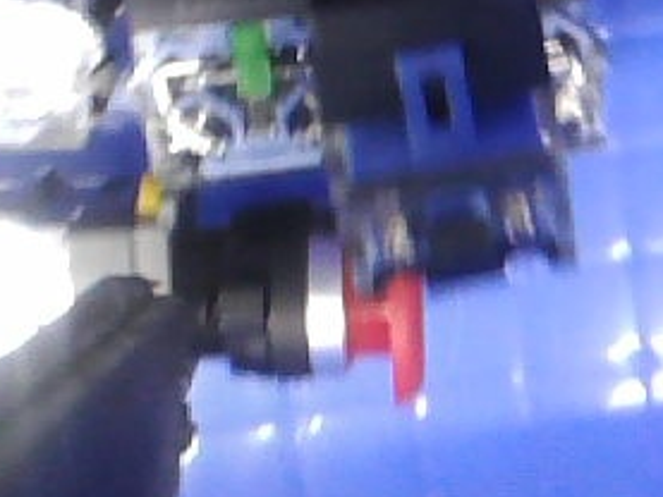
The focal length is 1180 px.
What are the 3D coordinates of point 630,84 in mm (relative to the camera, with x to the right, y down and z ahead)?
(58, -32, 224)

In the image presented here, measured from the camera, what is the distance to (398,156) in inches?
5.61

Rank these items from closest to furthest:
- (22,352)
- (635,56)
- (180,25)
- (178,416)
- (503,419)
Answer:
(22,352) < (178,416) < (180,25) < (635,56) < (503,419)

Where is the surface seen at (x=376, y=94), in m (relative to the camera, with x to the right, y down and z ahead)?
(0.005, -0.018, 0.141)

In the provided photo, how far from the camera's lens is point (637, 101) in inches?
8.89

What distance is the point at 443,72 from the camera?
5.51 inches

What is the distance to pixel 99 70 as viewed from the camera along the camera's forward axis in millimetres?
179

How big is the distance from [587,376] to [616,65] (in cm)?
6.5

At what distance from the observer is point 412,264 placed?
0.504 feet

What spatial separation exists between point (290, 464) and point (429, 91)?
0.125 meters

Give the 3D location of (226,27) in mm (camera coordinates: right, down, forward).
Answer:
(-15, -32, 171)

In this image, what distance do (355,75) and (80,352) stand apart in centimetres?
5.4

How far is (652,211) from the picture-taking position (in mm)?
234

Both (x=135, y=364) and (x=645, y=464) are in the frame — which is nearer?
(x=135, y=364)

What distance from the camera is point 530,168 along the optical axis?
0.143 metres

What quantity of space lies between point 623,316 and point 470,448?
0.042m

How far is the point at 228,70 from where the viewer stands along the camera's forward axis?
0.570 feet

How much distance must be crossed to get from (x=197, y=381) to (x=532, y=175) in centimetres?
11.5

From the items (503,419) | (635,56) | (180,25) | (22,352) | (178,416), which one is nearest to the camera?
(22,352)

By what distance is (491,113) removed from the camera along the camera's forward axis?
0.464ft

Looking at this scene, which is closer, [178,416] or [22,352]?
[22,352]
